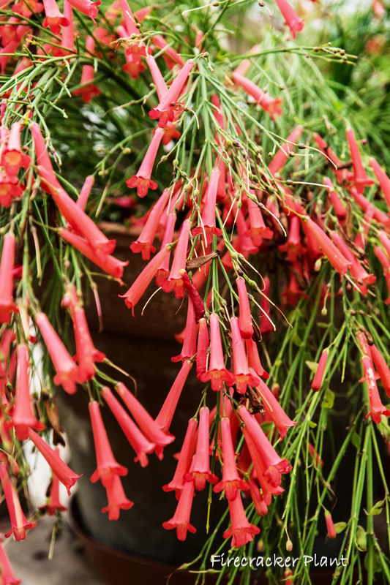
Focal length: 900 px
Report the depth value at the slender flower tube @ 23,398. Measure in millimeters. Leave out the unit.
247
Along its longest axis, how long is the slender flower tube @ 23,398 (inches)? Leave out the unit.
1.0
